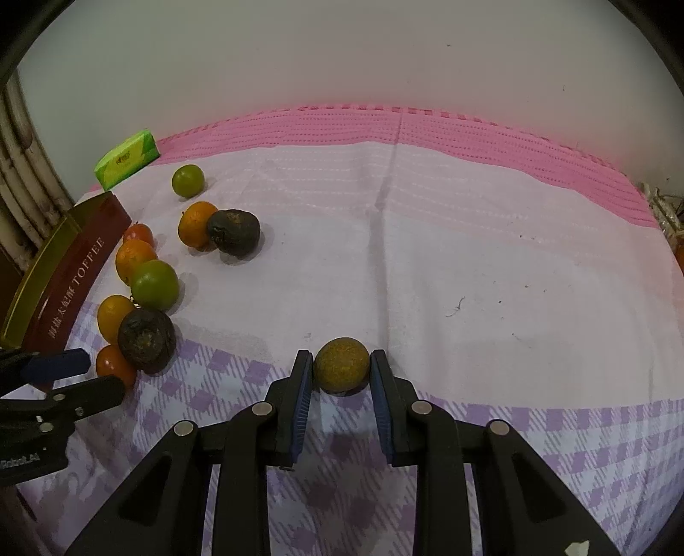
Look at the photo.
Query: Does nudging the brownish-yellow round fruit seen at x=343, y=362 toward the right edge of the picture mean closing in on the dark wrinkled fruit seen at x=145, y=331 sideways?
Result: No
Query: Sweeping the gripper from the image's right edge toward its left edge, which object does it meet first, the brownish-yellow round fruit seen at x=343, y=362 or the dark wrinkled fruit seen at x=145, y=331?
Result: The brownish-yellow round fruit
